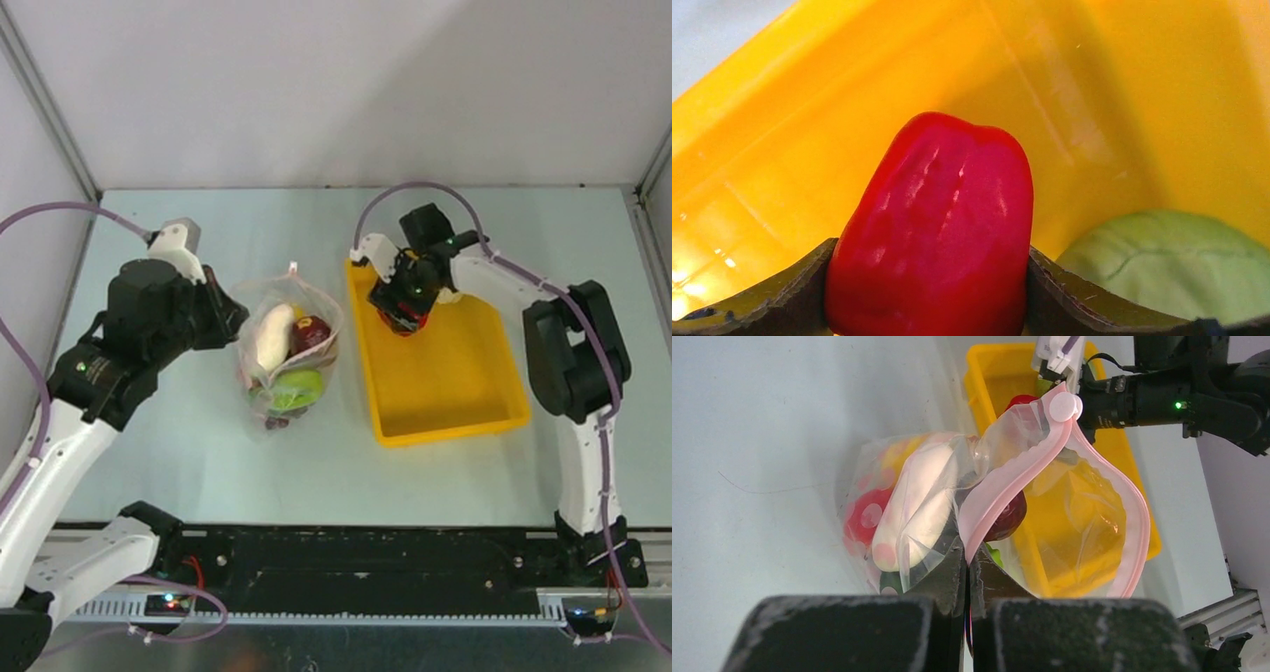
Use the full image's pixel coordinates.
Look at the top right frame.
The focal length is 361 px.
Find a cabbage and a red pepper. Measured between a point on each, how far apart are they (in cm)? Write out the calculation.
Cabbage: pixel (1172, 259), depth ≈ 12.1 cm
Red pepper: pixel (938, 241), depth ≈ 10.5 cm
Gap in the image plane ≈ 8.1 cm
Depth gap = 12.1 − 10.5 = 1.6 cm
Total distance = √(gap in the image plane² + depth gap²) = √(8.1² + 1.6²) = 8.3 cm
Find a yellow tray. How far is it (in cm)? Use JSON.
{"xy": [737, 192], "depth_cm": 16.4}
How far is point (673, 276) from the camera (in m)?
0.176
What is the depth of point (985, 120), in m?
0.160
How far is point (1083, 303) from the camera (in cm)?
7.9
